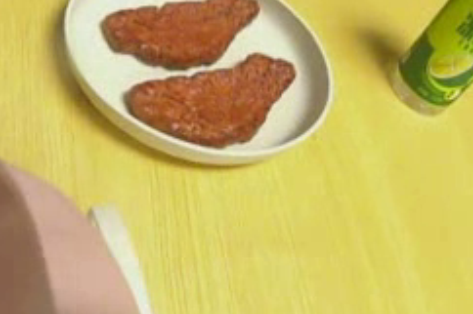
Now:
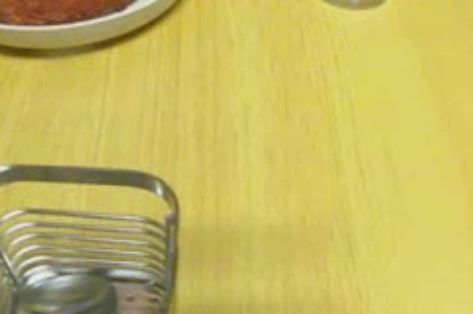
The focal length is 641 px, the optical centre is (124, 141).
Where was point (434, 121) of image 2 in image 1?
out of view
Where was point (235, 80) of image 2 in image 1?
[375, 197]
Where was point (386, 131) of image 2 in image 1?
out of view
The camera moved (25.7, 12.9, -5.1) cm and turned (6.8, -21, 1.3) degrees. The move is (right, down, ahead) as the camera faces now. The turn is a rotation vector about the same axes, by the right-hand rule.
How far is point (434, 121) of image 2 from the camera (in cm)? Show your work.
In image 1: out of view, so can't triangulate
Depth ≈ 34.8 cm
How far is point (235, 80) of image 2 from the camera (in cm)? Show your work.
In image 1: (375, 197)
Lens distortion: too large to triangulate
Depth ≈ 38.5 cm
